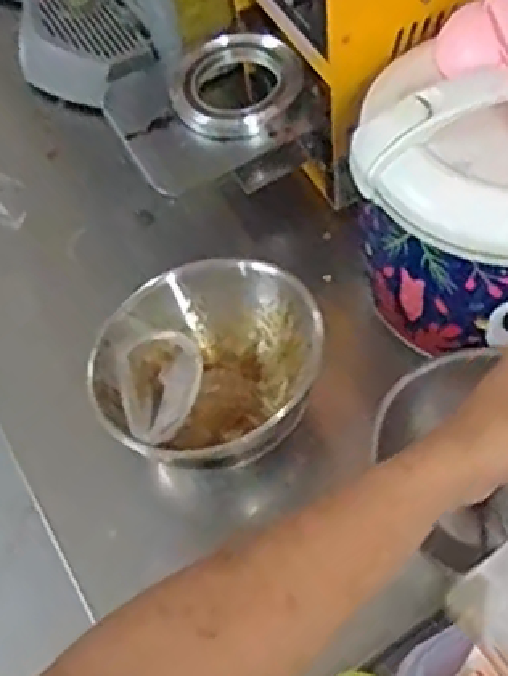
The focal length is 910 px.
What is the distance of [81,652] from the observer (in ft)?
1.51

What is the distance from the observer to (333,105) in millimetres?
818

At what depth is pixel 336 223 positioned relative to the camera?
101.1cm

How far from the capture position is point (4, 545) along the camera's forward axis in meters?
1.79

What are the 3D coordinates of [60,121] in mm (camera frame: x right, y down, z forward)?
(-237, -266, 1109)

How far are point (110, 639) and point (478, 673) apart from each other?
0.872ft

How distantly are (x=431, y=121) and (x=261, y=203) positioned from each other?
36.4cm

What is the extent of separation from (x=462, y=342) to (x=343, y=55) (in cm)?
27.2

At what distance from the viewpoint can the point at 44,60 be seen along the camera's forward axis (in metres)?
1.08

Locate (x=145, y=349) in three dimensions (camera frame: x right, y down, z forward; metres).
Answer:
(-0.092, 0.009, 0.787)

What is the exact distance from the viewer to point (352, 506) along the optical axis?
509 millimetres

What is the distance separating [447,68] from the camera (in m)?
0.70

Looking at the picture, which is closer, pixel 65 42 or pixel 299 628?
pixel 299 628

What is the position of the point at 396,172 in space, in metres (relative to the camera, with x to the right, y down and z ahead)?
(0.110, -0.128, 0.695)

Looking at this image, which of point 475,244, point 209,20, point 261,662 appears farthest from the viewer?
point 209,20

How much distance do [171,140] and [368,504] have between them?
50.1cm

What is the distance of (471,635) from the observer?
24.08 inches

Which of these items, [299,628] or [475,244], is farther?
[475,244]

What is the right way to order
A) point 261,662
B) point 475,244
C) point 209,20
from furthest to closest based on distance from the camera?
1. point 209,20
2. point 475,244
3. point 261,662

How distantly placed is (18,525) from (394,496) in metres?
1.41

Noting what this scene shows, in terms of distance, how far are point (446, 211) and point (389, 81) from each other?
0.477 feet

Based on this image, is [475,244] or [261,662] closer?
[261,662]

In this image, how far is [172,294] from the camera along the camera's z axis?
0.82 m
